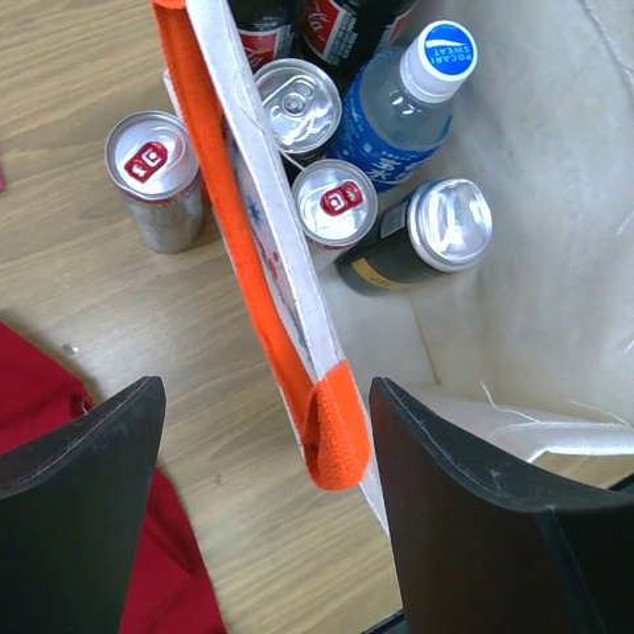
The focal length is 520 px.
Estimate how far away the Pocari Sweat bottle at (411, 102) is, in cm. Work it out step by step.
Actual span: about 5.7 cm
Edges: (363, 67), (448, 129)
Span in pixels = sqrt((448 - 363)^2 + (129 - 67)^2) = 105 px
Distance from the camera = focal length * actual span / span in pixels = 520 * 5.7 / 105 = 28.2 cm
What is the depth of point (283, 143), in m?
0.284
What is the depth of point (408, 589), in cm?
10.5
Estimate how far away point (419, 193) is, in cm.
29.4
